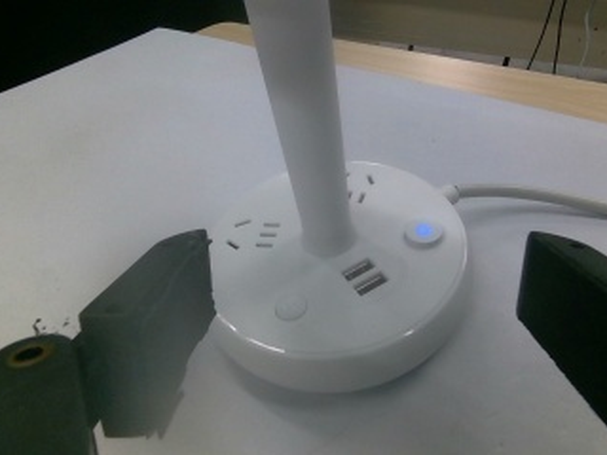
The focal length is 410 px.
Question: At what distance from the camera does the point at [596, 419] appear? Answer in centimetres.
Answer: 13.3 cm

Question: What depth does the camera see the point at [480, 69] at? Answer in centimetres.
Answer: 37.7 cm

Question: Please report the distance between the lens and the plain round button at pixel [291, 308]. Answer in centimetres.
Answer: 15.1 cm

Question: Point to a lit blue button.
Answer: [422, 232]

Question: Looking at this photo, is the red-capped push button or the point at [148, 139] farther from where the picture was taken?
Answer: I can't tell, because I don't see any red-capped push button.

